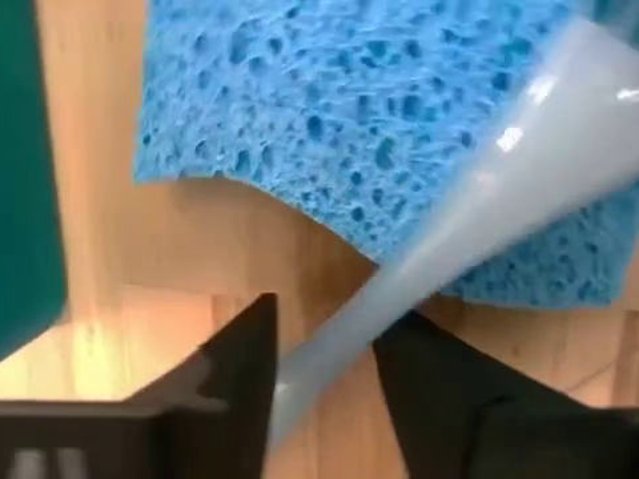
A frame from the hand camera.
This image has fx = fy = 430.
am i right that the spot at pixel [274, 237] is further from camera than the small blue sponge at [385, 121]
yes
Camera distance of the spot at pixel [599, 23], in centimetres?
approx. 7.8 centimetres
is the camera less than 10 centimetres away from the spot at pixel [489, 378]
yes
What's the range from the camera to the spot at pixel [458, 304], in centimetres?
approx. 9.8 centimetres
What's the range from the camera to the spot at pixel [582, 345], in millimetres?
approx. 93 millimetres
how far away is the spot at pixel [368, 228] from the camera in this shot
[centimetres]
approx. 8.6 centimetres
